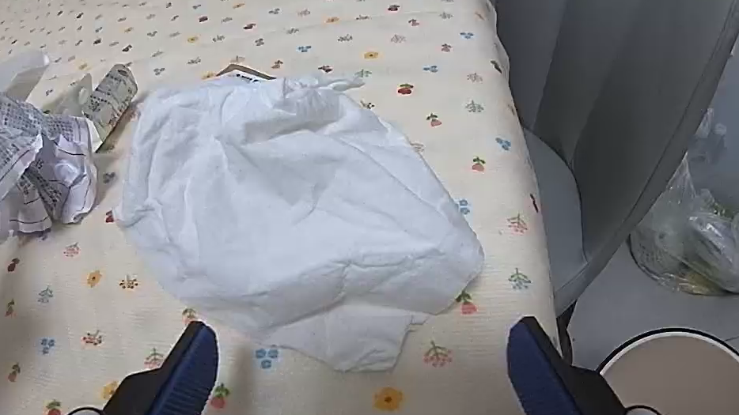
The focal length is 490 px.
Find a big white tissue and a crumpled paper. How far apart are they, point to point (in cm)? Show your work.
Big white tissue: at (297, 198), depth ≈ 13.6 cm
Crumpled paper: at (12, 168), depth ≈ 15.7 cm
Difference in the image plane ≈ 12.1 cm
Depth difference = 15.7 − 13.6 = 2.1 cm
Total distance = √(difference in the image plane² + depth difference²) = √(12.1² + 2.1²) = 12.3 cm
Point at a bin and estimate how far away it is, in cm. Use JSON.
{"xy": [714, 389], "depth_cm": 41.8}
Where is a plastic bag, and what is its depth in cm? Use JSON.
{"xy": [708, 239], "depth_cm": 75.9}
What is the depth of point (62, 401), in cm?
13.4
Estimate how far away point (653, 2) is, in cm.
37.8
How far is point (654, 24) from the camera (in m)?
0.374
